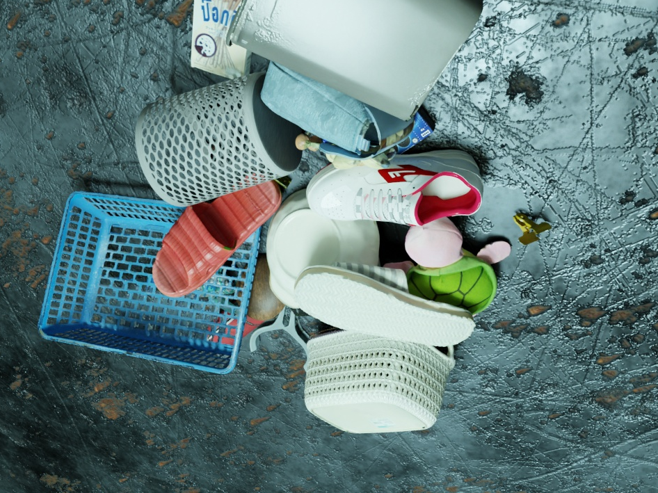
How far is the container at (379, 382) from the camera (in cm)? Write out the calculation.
Edges: (303, 366), (453, 366)
Actual span across the view ≈ 24.6 cm
Apparent span = 453 - 303 = 150 px
Focal length ≈ 640 px
Depth = focal length × actual span / apparent span = 640 × 24.6 / 150 = 105.0 cm
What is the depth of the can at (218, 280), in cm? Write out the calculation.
Edges: (196, 291), (230, 260)
Actual span across the view ≈ 8.0 cm
Apparent span = √((230 - 196)² + (291 - 260)²) = 46 px
Depth = focal length × actual span / apparent span = 640 × 8.0 / 46 = 111.3 cm
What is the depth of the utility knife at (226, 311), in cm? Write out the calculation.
Edges: (213, 321), (241, 300)
Actual span across the view ≈ 6.1 cm
Apparent span = √((241 - 213)² + (321 - 300)²) = 35 px
Depth = focal length × actual span / apparent span = 640 × 6.1 / 35 = 111.5 cm
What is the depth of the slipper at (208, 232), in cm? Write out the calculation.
Edges: (271, 180), (161, 292)
Actual span across the view ≈ 24.0 cm
Apparent span = √((271 - 161)² + (292 - 180)²) = 157 px
Depth = focal length × actual span / apparent span = 640 × 24.0 / 157 = 97.8 cm
